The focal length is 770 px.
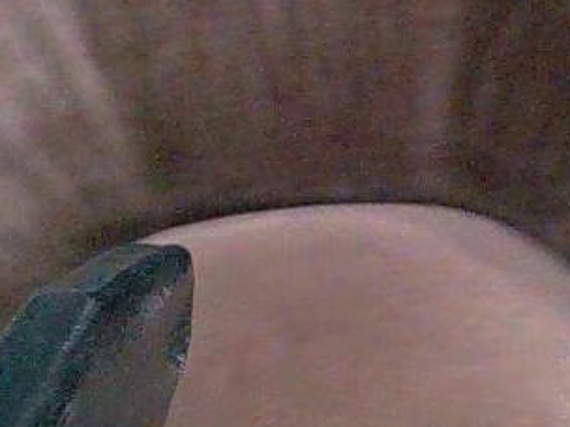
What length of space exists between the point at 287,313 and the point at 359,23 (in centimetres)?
28.0

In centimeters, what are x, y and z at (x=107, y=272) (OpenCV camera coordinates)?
(-2.0, 0.7, 9.0)

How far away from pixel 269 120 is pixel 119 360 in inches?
26.79

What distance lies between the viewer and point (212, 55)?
0.73 m

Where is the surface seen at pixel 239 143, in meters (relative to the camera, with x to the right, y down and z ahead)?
(-0.043, -0.068, 0.761)

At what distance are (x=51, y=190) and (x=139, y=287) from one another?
661mm

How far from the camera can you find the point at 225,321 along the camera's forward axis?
64.6cm

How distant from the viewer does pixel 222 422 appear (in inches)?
21.81

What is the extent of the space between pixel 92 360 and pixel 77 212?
2.265 feet

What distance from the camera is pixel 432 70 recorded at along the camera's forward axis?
2.335 ft

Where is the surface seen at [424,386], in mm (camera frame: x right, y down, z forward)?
(105, 130, 562)

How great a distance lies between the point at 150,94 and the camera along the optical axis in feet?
2.41

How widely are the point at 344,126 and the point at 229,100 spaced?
0.372ft

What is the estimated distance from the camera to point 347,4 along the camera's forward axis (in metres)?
0.71

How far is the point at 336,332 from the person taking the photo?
0.62m

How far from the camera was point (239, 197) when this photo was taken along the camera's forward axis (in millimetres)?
792

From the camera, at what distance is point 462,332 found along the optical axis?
1.992ft
